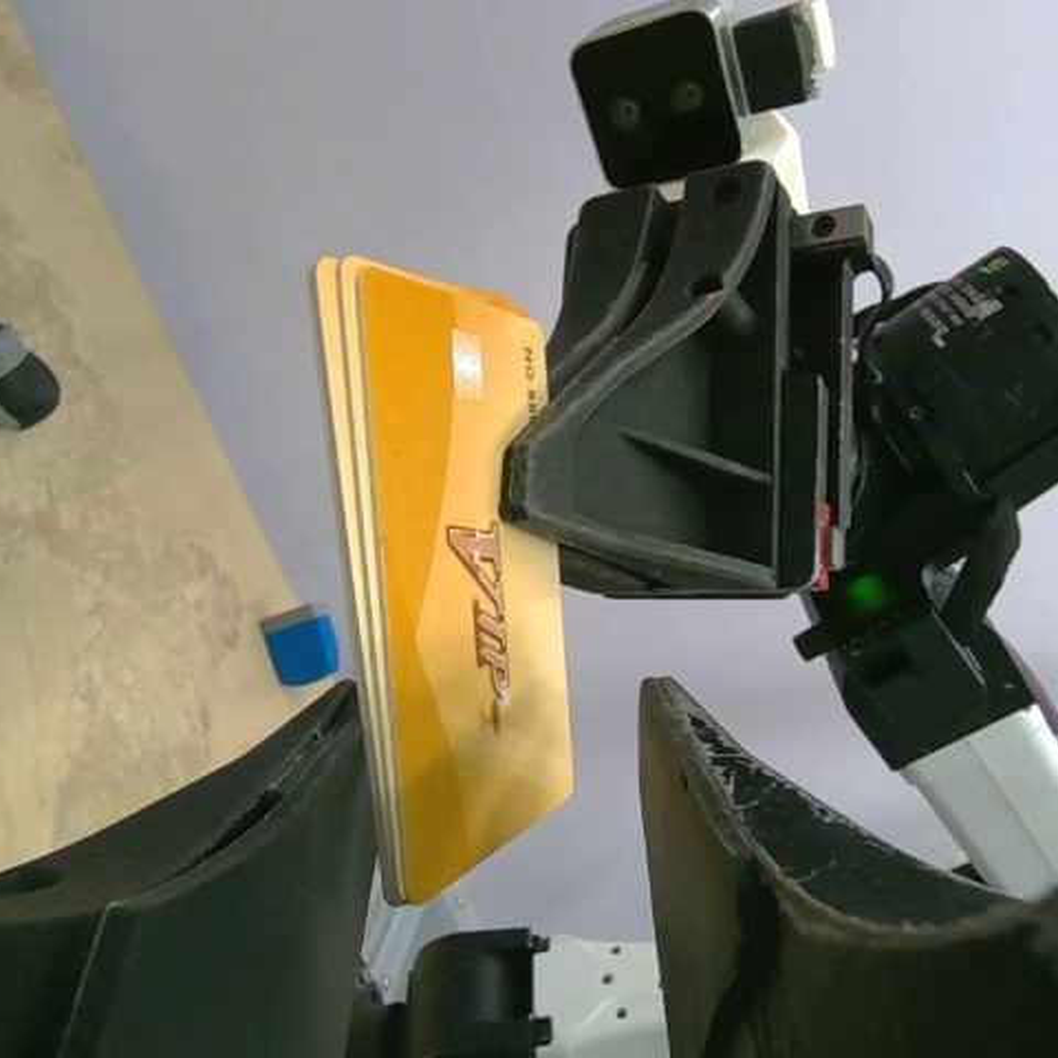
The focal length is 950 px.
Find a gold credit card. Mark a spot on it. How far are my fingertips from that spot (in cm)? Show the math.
Where the fingertips would meet: at (511, 698), depth ≈ 14.8 cm
Gold credit card: at (433, 347), depth ≈ 13.7 cm
Forward = object depth − fingertip depth = 13.7 − 14.8 = -1.1 cm
Right of the fingertips ≈ -1.1 cm
Down from the fingertips ≈ -5.3 cm
Total distance = √(forward² + right² + down²) = √((-1.1)² + (-1.1)² + (-5.3)²) = 5.5 cm
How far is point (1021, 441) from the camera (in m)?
0.283
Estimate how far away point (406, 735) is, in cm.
12.7
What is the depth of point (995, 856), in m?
0.375
